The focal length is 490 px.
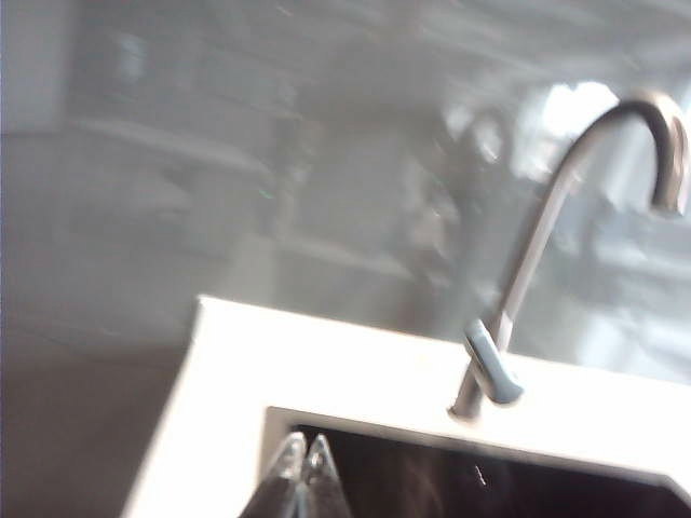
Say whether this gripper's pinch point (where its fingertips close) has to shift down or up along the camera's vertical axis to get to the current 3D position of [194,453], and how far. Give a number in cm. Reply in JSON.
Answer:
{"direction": "down", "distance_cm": 12.4}

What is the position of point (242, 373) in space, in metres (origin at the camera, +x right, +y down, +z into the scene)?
(-0.127, 0.129, 0.554)

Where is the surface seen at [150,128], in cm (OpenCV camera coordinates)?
(-22.6, -14.6, 54.6)

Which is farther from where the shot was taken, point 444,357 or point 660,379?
point 660,379

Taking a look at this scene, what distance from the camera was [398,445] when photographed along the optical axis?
1.683ft

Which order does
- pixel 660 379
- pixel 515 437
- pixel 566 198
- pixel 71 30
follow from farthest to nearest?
1. pixel 660 379
2. pixel 566 198
3. pixel 515 437
4. pixel 71 30

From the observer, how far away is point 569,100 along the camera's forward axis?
59.7 cm

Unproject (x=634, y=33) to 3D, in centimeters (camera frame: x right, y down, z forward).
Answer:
(33.3, -27.0, 58.5)

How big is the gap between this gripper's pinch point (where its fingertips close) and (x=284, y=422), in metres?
0.407

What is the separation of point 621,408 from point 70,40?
2.731ft

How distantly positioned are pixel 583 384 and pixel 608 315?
0.103 metres

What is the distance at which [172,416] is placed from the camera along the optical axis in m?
0.451

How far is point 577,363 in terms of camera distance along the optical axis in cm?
70.2

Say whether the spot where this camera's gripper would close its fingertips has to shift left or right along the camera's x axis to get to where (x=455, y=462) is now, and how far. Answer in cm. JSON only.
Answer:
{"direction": "right", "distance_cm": 11.7}

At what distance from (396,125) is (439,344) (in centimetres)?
28.9

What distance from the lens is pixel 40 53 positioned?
512 millimetres

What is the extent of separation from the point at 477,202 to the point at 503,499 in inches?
13.61

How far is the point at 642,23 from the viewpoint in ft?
1.911

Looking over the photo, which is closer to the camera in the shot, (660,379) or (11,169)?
(11,169)

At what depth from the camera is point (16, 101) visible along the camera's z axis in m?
0.521

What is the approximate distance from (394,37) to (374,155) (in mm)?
131

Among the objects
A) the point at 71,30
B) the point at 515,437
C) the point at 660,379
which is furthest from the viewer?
the point at 660,379

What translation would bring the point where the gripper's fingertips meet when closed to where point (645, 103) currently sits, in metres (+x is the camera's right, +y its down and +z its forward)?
(0.239, -0.162, 0.294)

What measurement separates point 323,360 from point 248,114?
0.313 metres

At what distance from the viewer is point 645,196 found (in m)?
0.647

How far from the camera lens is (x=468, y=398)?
1.902ft
